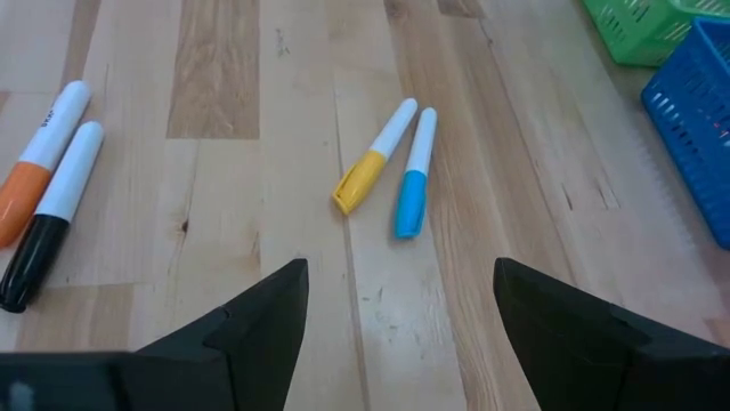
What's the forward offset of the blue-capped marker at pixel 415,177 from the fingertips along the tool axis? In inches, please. 3.7 inches
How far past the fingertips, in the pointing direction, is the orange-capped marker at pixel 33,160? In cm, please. 6.0 centimeters
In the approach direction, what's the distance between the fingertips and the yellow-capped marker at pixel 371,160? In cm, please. 9.6 centimeters
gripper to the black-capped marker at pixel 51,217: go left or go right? Left
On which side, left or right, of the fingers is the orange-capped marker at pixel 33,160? Left
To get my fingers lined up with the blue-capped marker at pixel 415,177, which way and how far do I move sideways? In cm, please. Right: 1.5 centimeters
